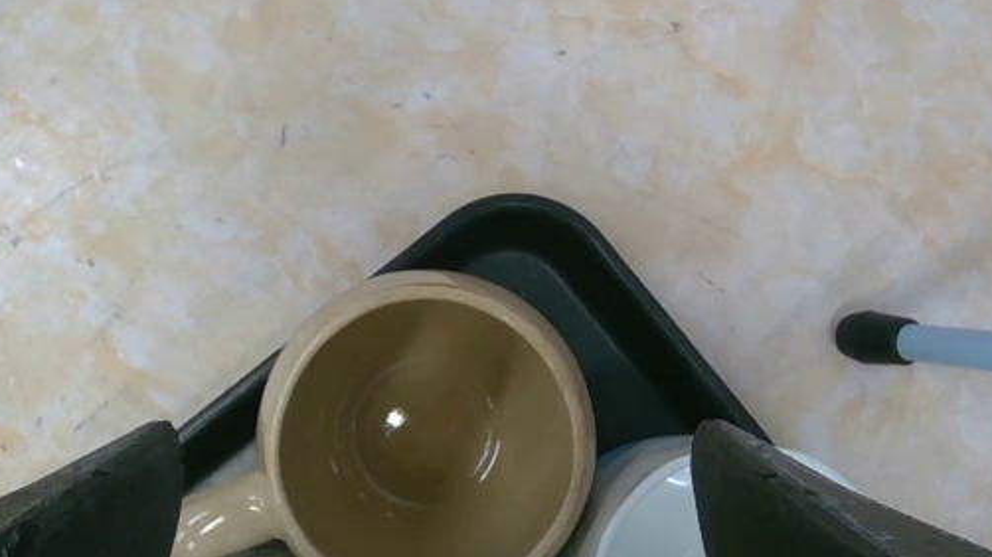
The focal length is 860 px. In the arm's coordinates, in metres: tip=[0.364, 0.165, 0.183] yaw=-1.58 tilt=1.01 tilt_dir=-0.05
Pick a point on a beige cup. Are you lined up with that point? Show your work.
Beige cup: at (412, 510)
Spot straight below the gripper: (414, 446)
Gap right in the image: about -0.001 m
Gap up in the image: about -0.021 m
Image right, in the arm's axes = (cos(yaw), sin(yaw)) = (cos(-1.58), sin(-1.58)) = (-0.009, -1.000)
Image up, in the arm's axes = (-sin(yaw), cos(yaw)) = (1.000, -0.009)
Move = gap right * image right + gap up * image up = -0.001 * (-0.009, -1.000) + (-0.021) * (1.000, -0.009) = (-0.021, 0.001) m
Goal = tip + move = (0.364, 0.165) + (-0.021, 0.001) = (0.343, 0.166) m
Distance to move = sqrt((-0.021)^2 + 0.001^2) = 0.021 m
Lined up (within 0.02 m)? 0.021 >= 0.02, so no
